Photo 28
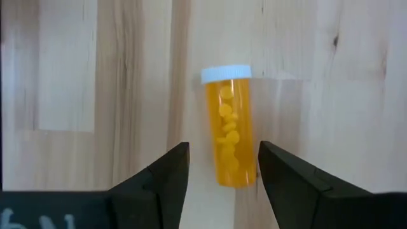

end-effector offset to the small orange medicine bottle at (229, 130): Right: 0cm, up: 1cm, forward: 0cm.
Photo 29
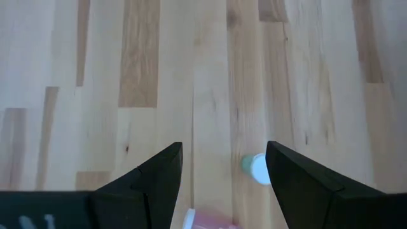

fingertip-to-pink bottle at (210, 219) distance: 16cm.
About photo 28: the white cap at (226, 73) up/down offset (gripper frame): Up: 4cm.
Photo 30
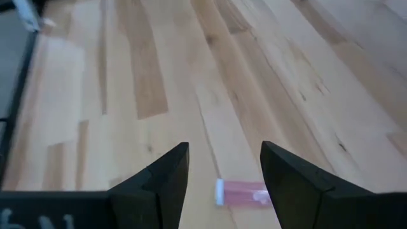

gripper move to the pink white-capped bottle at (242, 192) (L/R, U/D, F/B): Right: 3cm, down: 10cm, forward: 8cm.
